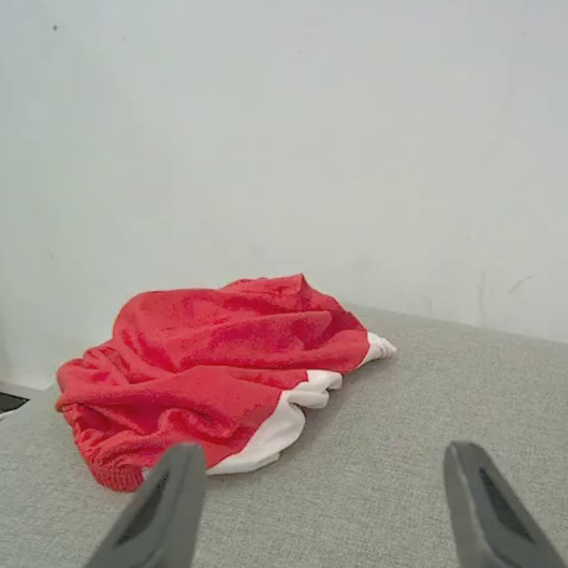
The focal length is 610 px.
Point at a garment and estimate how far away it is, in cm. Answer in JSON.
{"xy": [154, 392], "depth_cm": 32.9}
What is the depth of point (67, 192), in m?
0.800
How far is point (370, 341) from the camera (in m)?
0.433
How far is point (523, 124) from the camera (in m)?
0.595
